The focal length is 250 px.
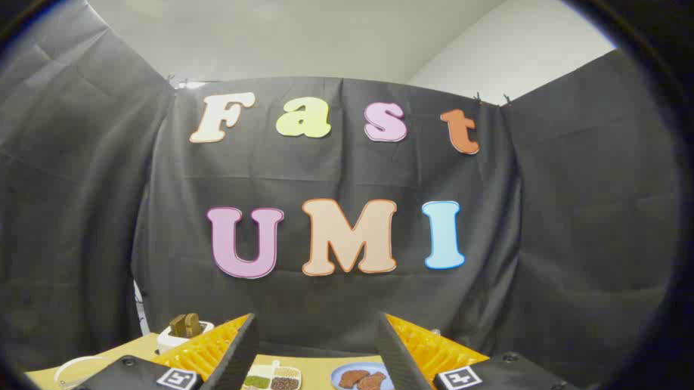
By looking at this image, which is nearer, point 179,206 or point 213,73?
point 179,206

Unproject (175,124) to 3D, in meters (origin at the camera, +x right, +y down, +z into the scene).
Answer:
(-0.809, -0.423, 0.943)

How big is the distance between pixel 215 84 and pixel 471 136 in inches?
53.29

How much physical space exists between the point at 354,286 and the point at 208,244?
1.897ft

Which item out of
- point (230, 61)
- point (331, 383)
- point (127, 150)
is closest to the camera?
point (331, 383)

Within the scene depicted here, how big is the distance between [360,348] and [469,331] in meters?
0.471

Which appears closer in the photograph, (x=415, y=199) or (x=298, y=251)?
(x=298, y=251)

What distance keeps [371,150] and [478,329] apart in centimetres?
98.7

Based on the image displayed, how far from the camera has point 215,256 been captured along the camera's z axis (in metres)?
0.803

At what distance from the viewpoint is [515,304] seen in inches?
31.57

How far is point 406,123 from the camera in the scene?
1088 mm

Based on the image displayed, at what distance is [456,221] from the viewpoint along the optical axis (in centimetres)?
95.3

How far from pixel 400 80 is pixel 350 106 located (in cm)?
203.4

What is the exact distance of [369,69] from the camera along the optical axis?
8.145 ft

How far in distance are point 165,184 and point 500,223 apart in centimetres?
146.4

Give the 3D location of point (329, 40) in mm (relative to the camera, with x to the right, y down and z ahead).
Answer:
(-117, -1796, 2019)

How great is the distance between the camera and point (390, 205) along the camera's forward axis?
37.18 inches

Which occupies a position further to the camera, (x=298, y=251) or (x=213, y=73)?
(x=213, y=73)

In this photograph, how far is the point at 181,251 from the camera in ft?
2.576

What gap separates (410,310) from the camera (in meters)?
0.816

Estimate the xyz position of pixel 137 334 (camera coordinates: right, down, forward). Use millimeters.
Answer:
(-910, 673, 604)

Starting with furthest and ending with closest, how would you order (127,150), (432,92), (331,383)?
(432,92) > (127,150) > (331,383)

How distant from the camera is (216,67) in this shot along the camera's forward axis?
2038mm
